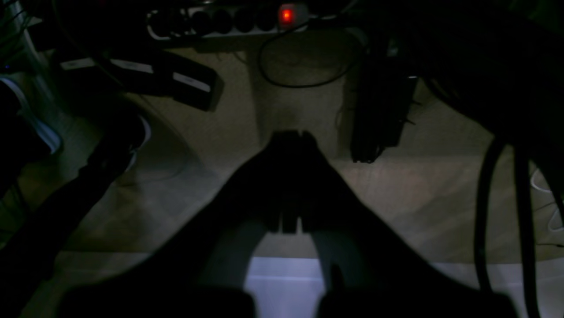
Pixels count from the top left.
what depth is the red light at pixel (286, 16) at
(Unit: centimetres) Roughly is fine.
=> around 49 cm
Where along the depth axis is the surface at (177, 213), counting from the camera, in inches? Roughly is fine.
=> around 44 in
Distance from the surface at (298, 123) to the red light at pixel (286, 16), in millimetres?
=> around 329 mm
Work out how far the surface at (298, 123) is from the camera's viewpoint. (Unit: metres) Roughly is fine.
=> around 0.77 m
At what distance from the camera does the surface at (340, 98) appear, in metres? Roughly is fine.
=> around 0.70 m
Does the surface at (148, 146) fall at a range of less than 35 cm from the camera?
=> no
